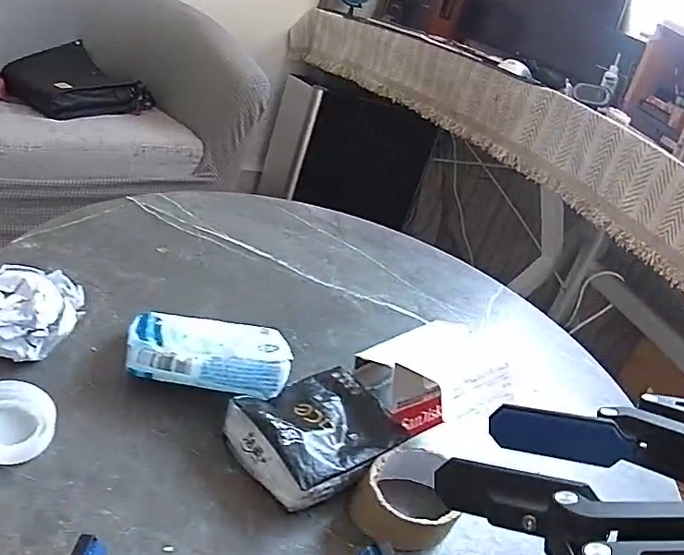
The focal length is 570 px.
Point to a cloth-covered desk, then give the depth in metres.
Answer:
(559, 137), 1.023 metres

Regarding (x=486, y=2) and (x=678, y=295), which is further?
(x=486, y=2)

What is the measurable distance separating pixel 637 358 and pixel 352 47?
109.1 centimetres

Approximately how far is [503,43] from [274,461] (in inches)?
69.85

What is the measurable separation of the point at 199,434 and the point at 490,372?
0.484 ft

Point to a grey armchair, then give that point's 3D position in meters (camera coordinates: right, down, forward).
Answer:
(87,147), at (-0.471, -0.271, 1.000)

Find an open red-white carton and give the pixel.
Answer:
[421,377]

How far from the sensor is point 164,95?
1262 mm

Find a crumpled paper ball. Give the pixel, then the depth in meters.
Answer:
[25,309], 0.225 meters

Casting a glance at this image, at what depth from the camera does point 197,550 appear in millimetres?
185

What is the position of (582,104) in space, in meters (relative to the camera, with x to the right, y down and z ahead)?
(0.460, -0.342, 0.977)

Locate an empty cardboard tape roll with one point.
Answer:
(407, 506)

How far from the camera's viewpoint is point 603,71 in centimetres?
127.5

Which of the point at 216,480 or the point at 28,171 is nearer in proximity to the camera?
the point at 216,480

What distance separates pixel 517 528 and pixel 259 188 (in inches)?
71.67

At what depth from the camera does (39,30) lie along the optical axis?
4.003 feet

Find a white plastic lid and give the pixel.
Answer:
(6,420)

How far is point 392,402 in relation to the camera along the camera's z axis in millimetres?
275

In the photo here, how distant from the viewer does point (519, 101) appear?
43.30 inches

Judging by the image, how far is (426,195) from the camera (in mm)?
1953

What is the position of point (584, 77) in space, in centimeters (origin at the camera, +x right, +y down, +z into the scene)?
(64.9, -55.1, 134.3)

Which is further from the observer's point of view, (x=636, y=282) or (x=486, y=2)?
(x=486, y=2)

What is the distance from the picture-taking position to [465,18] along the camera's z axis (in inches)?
69.84
